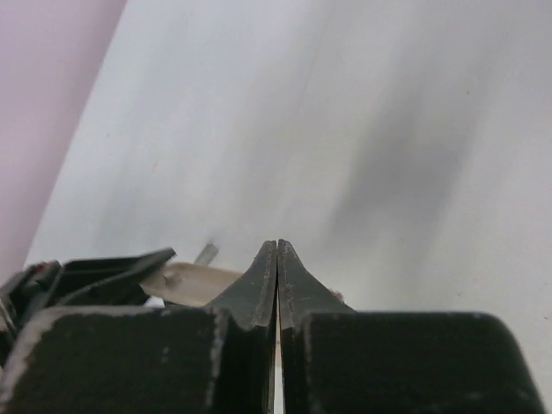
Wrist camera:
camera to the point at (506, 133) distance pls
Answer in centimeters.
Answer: 25 cm.
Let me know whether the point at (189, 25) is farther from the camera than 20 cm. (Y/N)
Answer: Y.
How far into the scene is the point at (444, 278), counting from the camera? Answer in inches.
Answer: 10 in.
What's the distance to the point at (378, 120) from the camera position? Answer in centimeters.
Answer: 31 cm.
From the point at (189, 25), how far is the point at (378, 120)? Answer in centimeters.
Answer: 34 cm.
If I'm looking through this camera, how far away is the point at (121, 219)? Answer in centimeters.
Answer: 49 cm.
